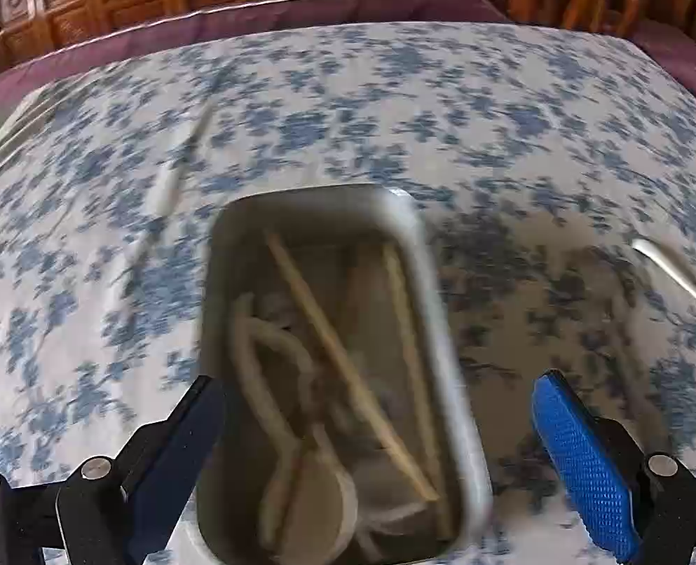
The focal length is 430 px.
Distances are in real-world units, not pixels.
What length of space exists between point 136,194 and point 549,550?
1.337 feet

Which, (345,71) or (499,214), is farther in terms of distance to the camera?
(345,71)

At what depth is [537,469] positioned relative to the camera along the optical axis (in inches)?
8.06

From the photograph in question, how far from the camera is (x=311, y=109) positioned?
1.356 feet

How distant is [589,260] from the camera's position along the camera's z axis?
0.941ft

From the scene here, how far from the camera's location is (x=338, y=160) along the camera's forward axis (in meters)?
0.361

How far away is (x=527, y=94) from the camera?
1.408 ft

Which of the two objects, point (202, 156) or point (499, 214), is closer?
point (499, 214)

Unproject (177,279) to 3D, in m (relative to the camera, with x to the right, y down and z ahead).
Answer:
(-0.123, -0.001, 0.293)

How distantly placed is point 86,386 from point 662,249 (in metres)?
0.449

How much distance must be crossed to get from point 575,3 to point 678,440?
78.0cm

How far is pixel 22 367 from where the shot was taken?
25.2 centimetres

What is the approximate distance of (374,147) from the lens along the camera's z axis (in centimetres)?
37.1

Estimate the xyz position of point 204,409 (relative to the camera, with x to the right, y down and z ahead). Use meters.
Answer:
(-0.037, 0.033, 0.104)

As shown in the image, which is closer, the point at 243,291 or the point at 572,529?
the point at 572,529

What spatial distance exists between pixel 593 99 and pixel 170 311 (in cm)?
50.4

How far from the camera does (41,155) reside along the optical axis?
41.3cm
